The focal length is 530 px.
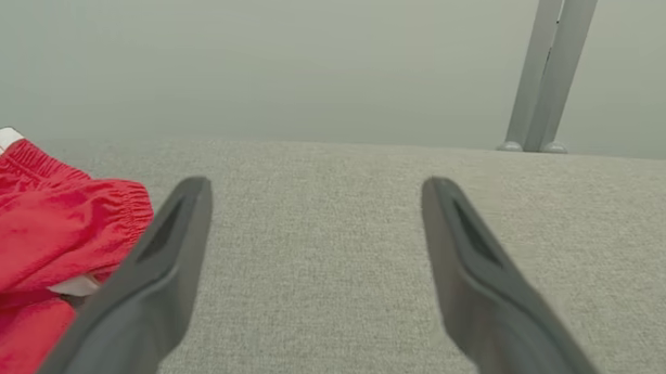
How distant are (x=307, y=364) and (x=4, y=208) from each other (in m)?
0.182

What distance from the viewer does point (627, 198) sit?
404mm

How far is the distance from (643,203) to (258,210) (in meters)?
0.279

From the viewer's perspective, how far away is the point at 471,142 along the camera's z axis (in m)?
0.787

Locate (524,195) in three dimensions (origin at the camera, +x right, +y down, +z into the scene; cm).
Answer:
(13.9, 0.6, 39.8)

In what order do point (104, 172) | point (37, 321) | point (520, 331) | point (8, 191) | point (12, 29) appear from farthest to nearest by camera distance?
point (12, 29), point (104, 172), point (8, 191), point (37, 321), point (520, 331)

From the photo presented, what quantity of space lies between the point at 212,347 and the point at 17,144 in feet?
0.640

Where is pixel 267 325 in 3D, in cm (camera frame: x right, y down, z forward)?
(-3.3, 6.9, 26.6)

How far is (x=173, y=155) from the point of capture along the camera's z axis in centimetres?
42.2

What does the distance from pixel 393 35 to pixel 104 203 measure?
20.57 inches

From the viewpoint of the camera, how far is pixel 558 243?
1.123 feet

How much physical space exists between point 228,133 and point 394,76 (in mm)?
251

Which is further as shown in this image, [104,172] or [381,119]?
[381,119]

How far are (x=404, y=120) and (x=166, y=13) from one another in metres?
0.360

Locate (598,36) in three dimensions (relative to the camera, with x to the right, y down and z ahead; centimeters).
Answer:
(35.1, -20.1, 71.6)

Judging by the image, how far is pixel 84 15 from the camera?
0.672 metres

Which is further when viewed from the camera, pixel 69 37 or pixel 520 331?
pixel 69 37

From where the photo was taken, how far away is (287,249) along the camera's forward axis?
318 mm

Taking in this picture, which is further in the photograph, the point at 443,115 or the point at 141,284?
the point at 443,115

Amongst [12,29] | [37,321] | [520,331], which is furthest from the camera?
[12,29]

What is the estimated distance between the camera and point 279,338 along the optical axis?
0.852 ft

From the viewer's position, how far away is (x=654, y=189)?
42.4 centimetres

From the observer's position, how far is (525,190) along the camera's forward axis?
1.328ft
